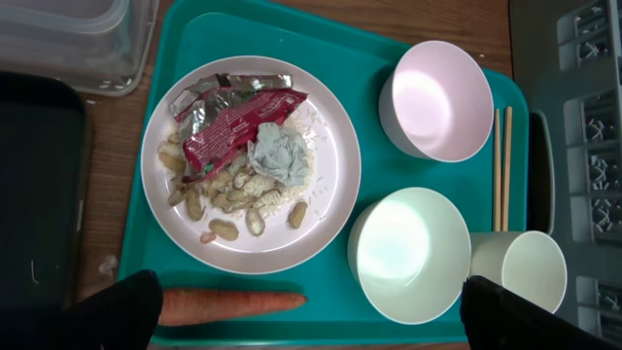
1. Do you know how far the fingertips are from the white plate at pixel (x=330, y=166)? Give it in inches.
Approximately 8.4 in.
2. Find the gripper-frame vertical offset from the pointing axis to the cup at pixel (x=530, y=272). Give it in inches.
The up/down offset of the cup at pixel (x=530, y=272) from the tool axis, in the gripper's frame, is 5.6 in down.
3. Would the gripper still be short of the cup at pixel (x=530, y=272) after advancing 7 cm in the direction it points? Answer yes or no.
yes
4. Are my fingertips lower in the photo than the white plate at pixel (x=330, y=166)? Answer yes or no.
Yes.
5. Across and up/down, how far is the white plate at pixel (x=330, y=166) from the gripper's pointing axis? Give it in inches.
In the gripper's own frame, pointing the fingers straight at the white plate at pixel (x=330, y=166) calls for a shift of 0.7 in right and 2.1 in down.
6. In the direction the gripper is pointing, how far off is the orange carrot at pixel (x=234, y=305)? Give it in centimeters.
Approximately 11.0 cm.
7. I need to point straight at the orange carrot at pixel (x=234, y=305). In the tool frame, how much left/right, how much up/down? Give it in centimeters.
Aligning the claw with the orange carrot at pixel (x=234, y=305) in the gripper's frame takes 6.1 cm left and 13.3 cm down.
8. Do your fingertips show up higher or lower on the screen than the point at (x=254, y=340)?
The fingertips are higher in the shot.
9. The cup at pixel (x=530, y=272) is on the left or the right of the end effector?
Right for the cup at pixel (x=530, y=272).
